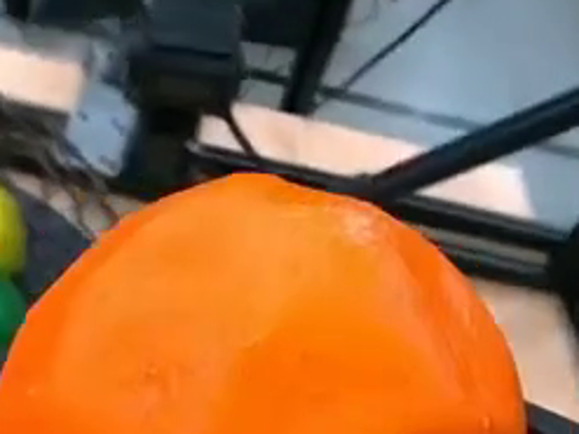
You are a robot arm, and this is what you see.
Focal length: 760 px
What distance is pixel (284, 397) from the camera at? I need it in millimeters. Pixel (284, 397) sits about 75 millimeters away.
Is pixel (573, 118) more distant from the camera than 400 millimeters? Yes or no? yes
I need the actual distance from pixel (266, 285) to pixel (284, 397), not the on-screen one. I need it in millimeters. Around 12 millimeters.
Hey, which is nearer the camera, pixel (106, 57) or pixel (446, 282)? Pixel (446, 282).
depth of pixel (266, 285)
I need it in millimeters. 80 millimeters, roughly.
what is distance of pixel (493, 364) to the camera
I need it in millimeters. About 93 millimeters from the camera.
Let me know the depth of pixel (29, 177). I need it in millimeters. Pixel (29, 177) sits about 597 millimeters away.
